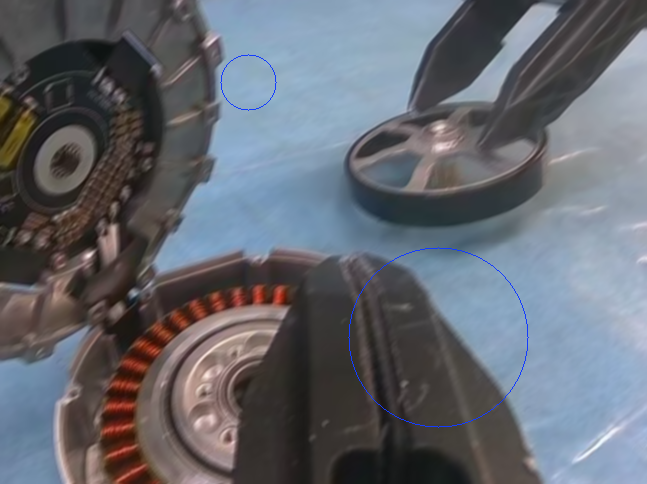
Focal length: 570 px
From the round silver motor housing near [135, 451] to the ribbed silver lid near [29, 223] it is 0.057 m.
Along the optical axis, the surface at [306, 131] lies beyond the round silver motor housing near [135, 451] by 0.166 m.
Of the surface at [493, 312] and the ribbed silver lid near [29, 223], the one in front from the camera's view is the ribbed silver lid near [29, 223].
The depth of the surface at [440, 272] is 0.213 m.
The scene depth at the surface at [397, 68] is 0.363 m.
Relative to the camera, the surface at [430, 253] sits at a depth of 0.222 m.
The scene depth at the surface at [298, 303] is 0.084 m.
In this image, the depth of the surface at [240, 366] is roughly 0.144 m.
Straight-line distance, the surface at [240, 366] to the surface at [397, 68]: 0.271 m.
